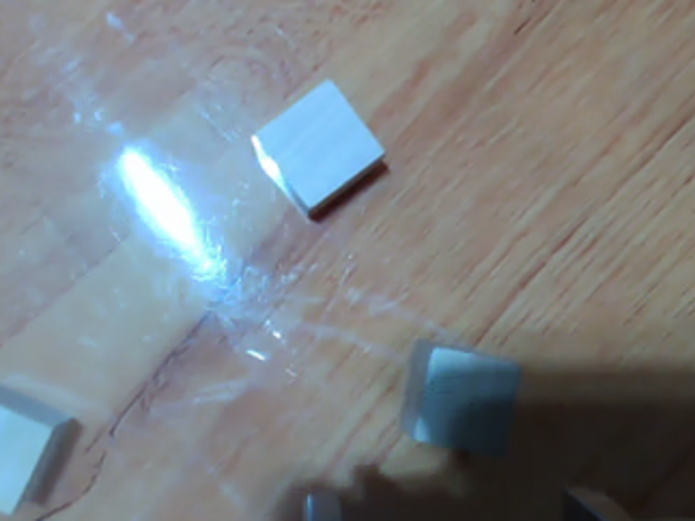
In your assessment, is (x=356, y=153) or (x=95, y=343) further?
(x=95, y=343)

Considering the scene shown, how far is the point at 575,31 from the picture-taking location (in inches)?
13.28

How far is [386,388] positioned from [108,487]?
100 millimetres

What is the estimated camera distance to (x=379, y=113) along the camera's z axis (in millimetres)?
332

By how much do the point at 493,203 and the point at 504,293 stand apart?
31 millimetres

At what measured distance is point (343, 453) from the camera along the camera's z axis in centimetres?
32.8

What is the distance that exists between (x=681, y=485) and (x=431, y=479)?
0.276 feet

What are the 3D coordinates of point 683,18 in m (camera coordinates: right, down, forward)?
(0.113, -0.081, 0.340)

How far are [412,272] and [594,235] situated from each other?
0.063 m

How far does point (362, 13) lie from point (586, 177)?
9.4 centimetres

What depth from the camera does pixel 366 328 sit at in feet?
1.083

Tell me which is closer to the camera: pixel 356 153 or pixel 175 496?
pixel 356 153

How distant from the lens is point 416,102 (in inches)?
13.12

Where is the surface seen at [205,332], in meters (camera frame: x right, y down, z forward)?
(-0.048, 0.024, 0.326)

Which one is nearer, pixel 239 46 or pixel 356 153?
pixel 356 153

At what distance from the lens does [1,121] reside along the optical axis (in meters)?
0.324

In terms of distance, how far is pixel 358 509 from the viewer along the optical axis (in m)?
0.328

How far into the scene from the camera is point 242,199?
32.8 centimetres

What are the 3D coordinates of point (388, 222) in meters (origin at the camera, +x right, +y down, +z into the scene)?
(0.014, -0.013, 0.331)

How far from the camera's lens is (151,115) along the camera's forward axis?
1.073ft

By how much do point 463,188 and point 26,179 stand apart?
0.485ft
